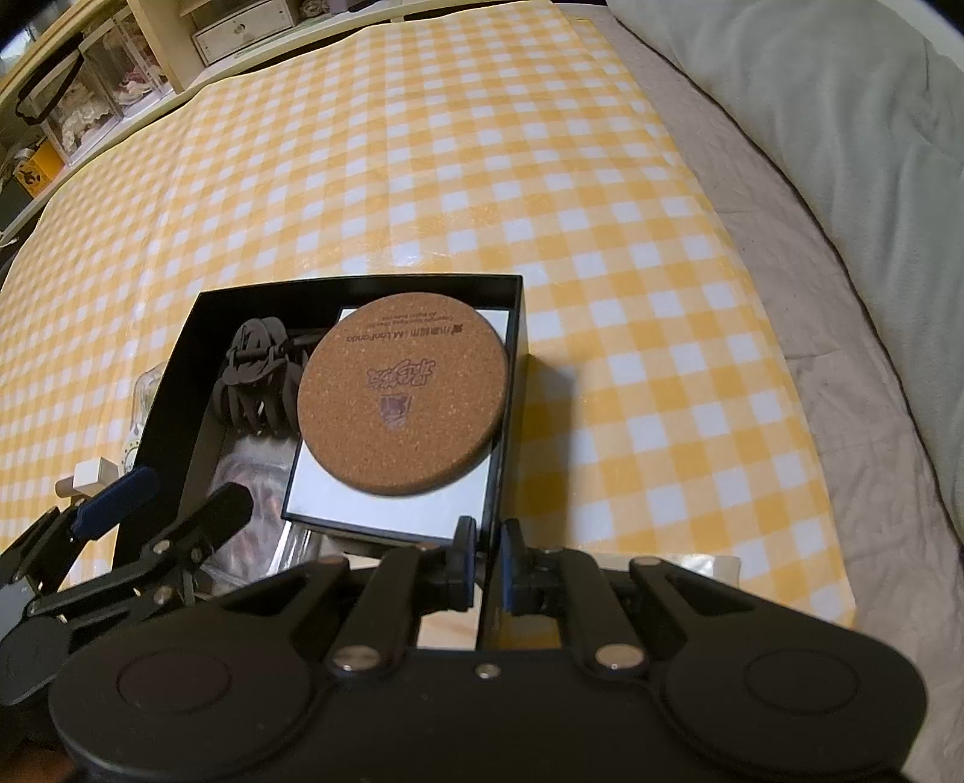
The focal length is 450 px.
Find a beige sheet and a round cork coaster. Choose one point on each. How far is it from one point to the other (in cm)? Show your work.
Beige sheet: pixel (814, 314), depth ~ 24.7 cm
Round cork coaster: pixel (403, 387), depth ~ 18.8 cm
Gap in the image plane ~ 26.8 cm
Depth gap = 24.7 - 18.8 = 5.9 cm
Total distance = sqrt(gap in the image plane**2 + depth gap**2) = sqrt(26.8**2 + 5.9**2) = 27.4 cm
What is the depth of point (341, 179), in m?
0.327
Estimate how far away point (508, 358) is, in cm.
19.1
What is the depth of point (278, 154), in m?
0.355
